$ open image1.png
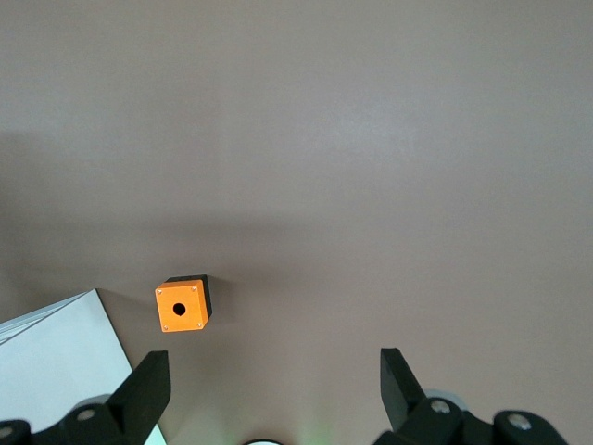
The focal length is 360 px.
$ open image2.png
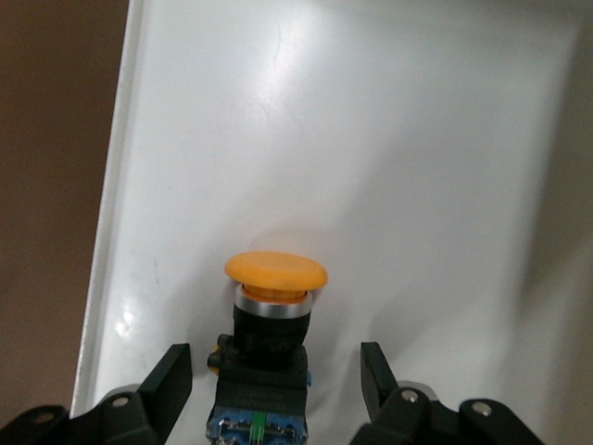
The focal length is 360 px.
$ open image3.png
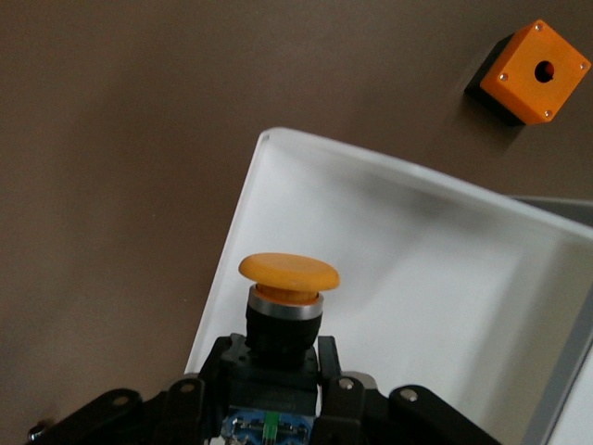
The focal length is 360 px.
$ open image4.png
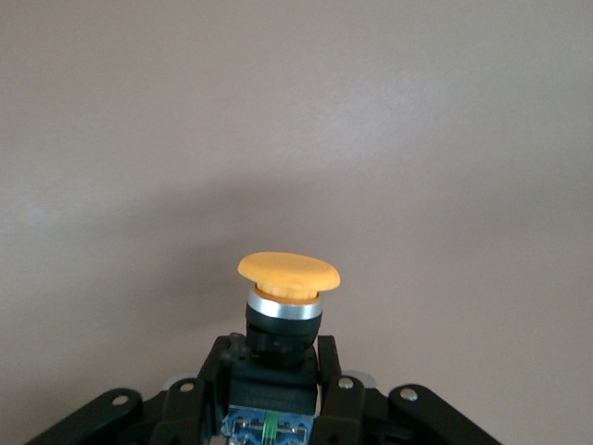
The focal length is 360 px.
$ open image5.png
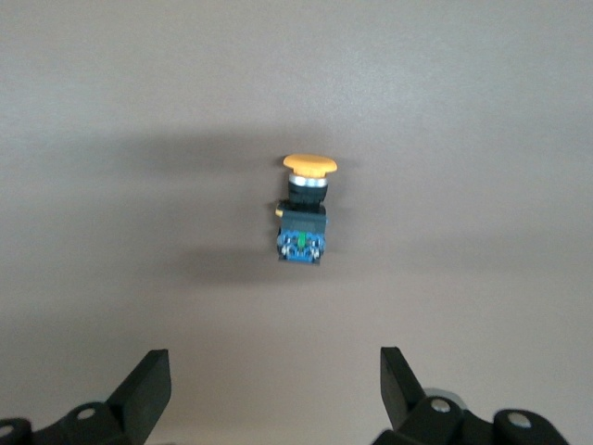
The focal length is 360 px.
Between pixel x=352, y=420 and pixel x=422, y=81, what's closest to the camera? pixel x=422, y=81
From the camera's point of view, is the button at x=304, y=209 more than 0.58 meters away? no
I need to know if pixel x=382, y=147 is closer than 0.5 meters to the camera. yes
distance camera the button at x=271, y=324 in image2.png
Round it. about 0.12 meters
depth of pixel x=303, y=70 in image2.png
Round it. about 0.15 meters
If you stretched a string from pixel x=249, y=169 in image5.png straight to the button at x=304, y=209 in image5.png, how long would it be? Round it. about 0.06 meters
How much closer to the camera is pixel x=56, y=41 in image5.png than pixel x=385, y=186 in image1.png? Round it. 0.37 meters
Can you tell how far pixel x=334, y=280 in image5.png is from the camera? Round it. about 0.31 meters
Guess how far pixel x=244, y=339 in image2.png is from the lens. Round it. about 0.13 meters
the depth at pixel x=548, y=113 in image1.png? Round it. about 0.60 meters
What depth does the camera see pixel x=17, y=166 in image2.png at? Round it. about 0.36 meters
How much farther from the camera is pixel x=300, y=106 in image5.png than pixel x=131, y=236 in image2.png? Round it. 0.11 meters
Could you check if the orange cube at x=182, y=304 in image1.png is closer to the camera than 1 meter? yes
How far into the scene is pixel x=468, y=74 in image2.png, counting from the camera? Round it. about 0.15 meters
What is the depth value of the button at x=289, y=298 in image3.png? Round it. about 0.13 meters
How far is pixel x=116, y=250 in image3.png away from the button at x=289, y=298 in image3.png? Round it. about 0.36 meters
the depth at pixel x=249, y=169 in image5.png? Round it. about 0.28 meters
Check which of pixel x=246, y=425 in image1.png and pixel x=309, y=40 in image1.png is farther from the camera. pixel x=246, y=425 in image1.png
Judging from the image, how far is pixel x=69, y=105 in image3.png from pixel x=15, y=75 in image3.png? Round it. about 0.06 meters
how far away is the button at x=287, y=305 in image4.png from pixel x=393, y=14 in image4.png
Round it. about 0.30 meters
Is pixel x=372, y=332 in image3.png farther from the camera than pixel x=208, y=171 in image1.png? no
